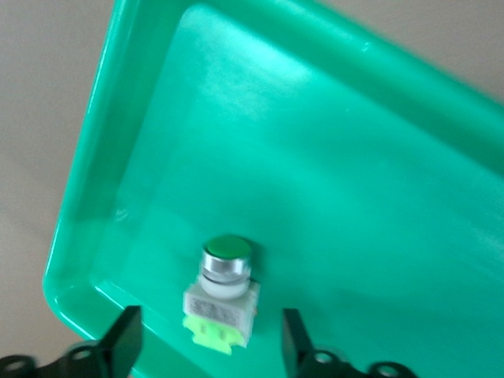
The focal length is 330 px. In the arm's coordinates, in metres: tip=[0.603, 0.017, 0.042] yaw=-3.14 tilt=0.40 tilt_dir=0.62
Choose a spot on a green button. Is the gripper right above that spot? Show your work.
Green button: pixel (222, 295)
Going straight down, the gripper lands at: (226, 310)
Gap right in the image ~ -0.003 m
Gap up in the image ~ 0.008 m
Image right, in the arm's axes = (cos(yaw), sin(yaw)) = (cos(-3.14), sin(-3.14)) = (-1.000, -0.002)
Image up, in the arm's axes = (-sin(yaw), cos(yaw)) = (0.002, -1.000)
Move = gap right * image right + gap up * image up = -0.003 * (-1.000, -0.002) + 0.008 * (0.002, -1.000) = (0.003, -0.008) m
Target = tip + move = (0.603, 0.017) + (0.003, -0.008) = (0.606, 0.009) m
Distance to move = sqrt(0.003**2 + (-0.008)**2) = 0.009 m
Lined up (within 0.02 m)? 0.009 < 0.02, so yes
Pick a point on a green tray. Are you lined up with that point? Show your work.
Green tray: pixel (341, 171)
Going straight down, the gripper lands at: (226, 310)
Gap right in the image ~ 0.053 m
Gap up in the image ~ 0.076 m
Image right, in the arm's axes = (cos(yaw), sin(yaw)) = (cos(-3.14), sin(-3.14)) = (-1.000, -0.002)
Image up, in the arm's axes = (-sin(yaw), cos(yaw)) = (0.002, -1.000)
Move = gap right * image right + gap up * image up = 0.053 * (-1.000, -0.002) + 0.076 * (0.002, -1.000) = (-0.053, -0.076) m
Target = tip + move = (0.603, 0.017) + (-0.053, -0.076) = (0.550, -0.059) m
Distance to move = sqrt((-0.053)**2 + (-0.076)**2) = 0.093 m
Lined up (within 0.02 m)? 0.093 >= 0.02, so no
